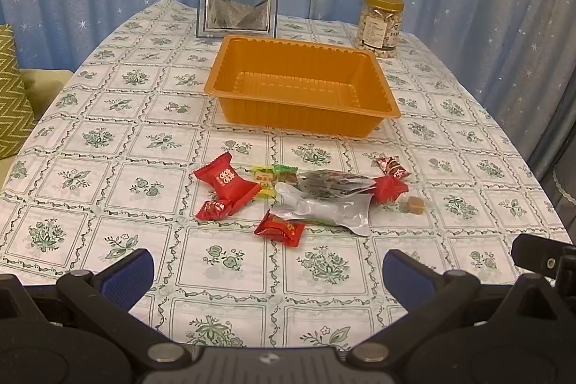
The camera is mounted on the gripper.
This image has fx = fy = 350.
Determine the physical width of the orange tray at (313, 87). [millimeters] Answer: around 275 mm
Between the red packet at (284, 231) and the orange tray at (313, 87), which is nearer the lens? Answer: the red packet
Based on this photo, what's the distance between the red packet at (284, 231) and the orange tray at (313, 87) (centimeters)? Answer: around 34 cm
